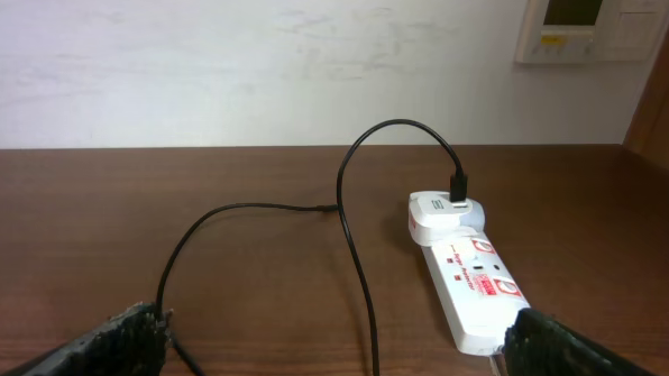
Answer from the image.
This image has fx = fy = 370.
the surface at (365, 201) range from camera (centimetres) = 46.9
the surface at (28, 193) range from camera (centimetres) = 48.1
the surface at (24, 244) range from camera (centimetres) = 39.0
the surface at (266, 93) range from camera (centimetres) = 57.7
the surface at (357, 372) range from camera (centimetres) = 26.2
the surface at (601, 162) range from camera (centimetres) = 58.1
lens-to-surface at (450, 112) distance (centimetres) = 60.6
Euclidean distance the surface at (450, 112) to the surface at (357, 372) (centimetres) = 46.6
